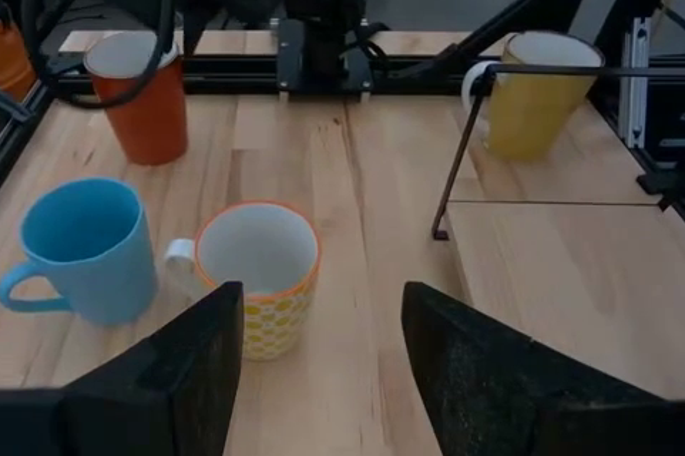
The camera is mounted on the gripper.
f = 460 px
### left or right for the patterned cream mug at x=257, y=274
left

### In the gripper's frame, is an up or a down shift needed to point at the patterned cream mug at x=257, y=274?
down

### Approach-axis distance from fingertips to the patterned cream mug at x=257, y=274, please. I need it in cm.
21.0

